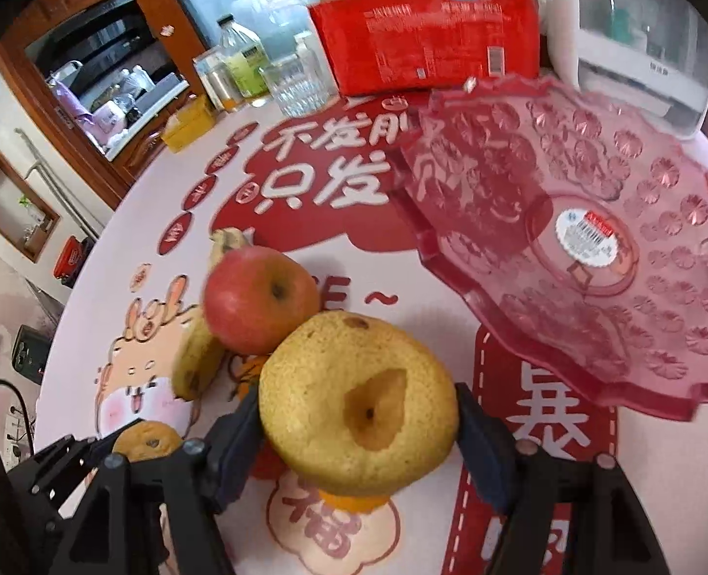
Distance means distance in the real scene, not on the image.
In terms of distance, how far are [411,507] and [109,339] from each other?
353 millimetres

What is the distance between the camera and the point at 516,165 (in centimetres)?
20.6

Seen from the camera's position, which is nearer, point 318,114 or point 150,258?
point 150,258

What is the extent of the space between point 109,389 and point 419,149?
0.356 meters

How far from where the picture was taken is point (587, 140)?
182 mm

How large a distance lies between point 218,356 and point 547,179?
0.961ft

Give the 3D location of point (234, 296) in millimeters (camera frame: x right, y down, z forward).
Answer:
(-63, 4, 149)

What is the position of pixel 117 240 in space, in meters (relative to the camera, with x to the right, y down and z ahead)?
(-0.395, -0.087, 0.381)

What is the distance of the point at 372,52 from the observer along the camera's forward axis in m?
0.292

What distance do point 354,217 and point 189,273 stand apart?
0.170 meters

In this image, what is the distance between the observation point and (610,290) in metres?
0.148

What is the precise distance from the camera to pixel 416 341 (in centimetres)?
10.3

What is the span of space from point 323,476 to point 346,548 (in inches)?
3.73

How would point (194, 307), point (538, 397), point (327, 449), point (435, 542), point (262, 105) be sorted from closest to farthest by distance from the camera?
point (327, 449) < point (435, 542) < point (538, 397) < point (194, 307) < point (262, 105)

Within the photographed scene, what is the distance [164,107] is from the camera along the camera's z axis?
1.115m

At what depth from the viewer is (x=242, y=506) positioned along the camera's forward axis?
5.66 inches

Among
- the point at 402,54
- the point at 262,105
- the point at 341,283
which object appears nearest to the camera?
the point at 341,283

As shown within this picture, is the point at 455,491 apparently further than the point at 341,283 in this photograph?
No

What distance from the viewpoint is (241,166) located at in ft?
1.126

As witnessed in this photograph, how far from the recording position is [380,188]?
0.814 feet

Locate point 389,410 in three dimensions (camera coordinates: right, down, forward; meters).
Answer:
(0.011, 0.038, 0.086)

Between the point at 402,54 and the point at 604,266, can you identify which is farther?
the point at 402,54

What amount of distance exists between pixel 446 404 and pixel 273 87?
0.458 metres
